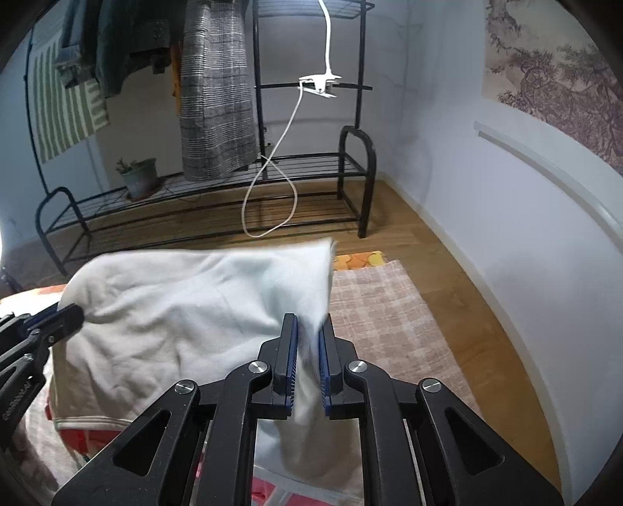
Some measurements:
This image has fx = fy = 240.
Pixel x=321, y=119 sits 1.08 meters from the camera.
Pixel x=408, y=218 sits 1.04 meters from the camera.
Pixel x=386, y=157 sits 1.21 meters from the camera.
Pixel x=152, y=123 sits 0.89 meters from the camera.
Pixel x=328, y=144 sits 1.17 meters from the camera.
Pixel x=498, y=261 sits 0.61 meters from the camera.
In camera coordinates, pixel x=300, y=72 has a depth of 0.88 meters.
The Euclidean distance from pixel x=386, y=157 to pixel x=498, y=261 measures 0.86 meters.
